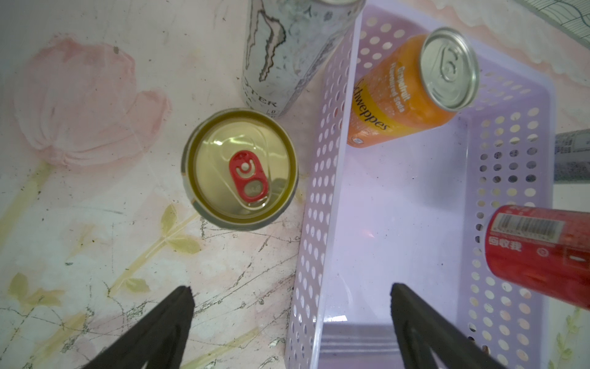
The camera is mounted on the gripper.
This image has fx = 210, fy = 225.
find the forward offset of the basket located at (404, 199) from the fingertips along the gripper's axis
165 mm
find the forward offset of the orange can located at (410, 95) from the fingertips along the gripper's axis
90 mm
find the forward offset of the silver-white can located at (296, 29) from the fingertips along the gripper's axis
55 mm
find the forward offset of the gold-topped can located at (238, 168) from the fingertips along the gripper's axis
32 mm
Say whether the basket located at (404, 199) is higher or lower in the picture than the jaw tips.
Higher
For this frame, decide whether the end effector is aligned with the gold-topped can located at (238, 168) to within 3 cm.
No
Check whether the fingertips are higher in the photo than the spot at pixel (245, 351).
Yes
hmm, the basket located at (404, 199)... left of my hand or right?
Right
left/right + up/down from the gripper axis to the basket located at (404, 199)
Right: 146 mm, then down: 53 mm
